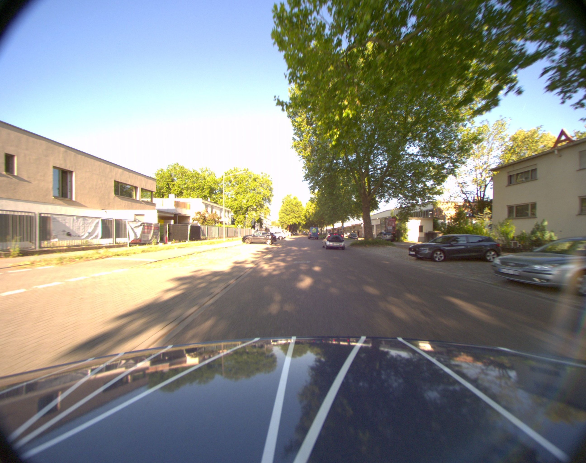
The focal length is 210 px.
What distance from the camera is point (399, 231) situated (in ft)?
102

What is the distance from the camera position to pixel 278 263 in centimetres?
1087

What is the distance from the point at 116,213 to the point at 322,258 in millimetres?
19203

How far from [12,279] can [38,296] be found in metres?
2.92

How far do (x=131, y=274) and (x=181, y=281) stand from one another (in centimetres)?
231

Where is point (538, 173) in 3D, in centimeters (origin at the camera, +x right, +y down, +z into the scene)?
(2041, -502, 1716)

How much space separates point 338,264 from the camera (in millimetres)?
9550

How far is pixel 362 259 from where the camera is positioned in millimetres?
11483

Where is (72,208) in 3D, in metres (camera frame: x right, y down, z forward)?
(-17.43, -2.01, 16.18)

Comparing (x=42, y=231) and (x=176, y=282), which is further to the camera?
(x=42, y=231)

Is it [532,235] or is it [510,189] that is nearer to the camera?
[532,235]

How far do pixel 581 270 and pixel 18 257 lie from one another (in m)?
19.9

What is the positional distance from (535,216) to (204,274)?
25.8 m

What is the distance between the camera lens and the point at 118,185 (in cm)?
2346

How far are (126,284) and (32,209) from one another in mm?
14930

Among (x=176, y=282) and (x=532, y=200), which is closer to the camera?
(x=176, y=282)

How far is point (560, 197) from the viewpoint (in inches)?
620

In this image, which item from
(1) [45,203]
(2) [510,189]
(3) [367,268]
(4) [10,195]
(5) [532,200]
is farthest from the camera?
(2) [510,189]

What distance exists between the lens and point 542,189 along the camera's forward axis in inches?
667

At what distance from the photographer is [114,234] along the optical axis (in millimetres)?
14394

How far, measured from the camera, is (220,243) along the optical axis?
76.3ft

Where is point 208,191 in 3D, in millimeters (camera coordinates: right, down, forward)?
(-21753, -10680, 52477)

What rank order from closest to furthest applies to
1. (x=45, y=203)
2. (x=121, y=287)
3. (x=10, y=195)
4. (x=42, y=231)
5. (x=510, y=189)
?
(x=121, y=287), (x=42, y=231), (x=10, y=195), (x=45, y=203), (x=510, y=189)
